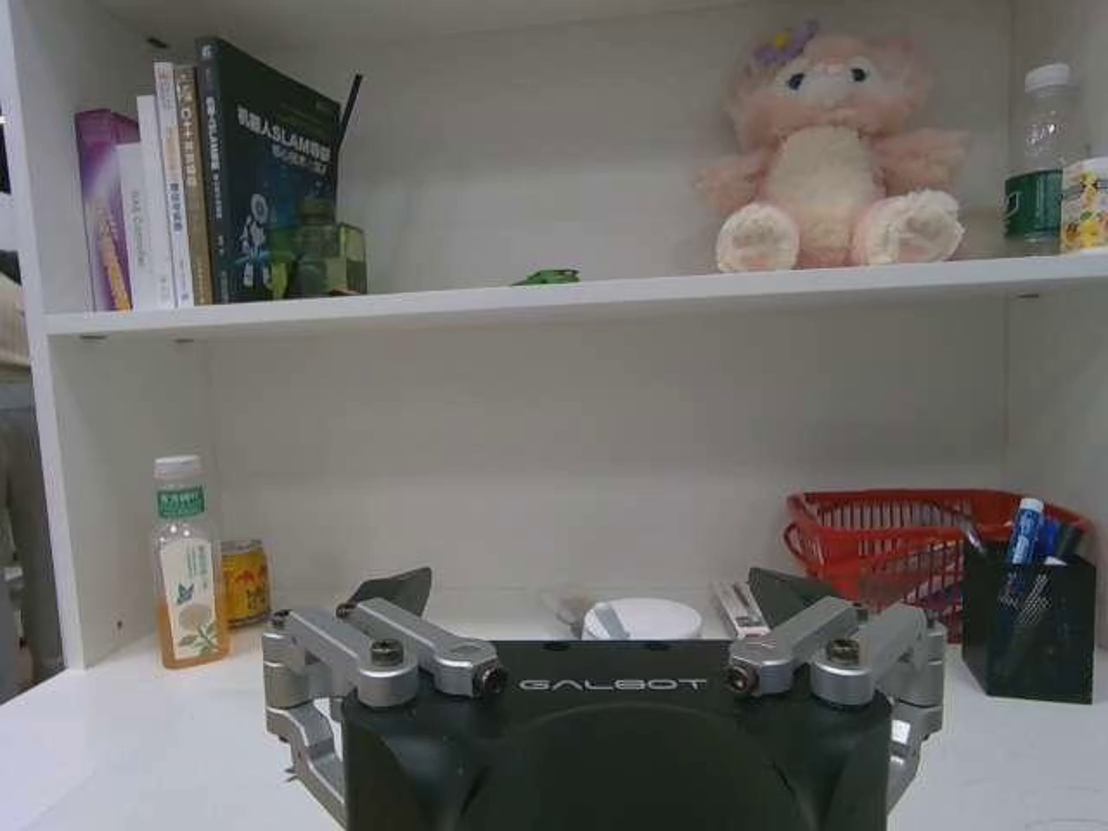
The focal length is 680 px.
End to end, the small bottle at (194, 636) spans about 20 centimetres.
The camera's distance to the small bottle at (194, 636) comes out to 66 centimetres.
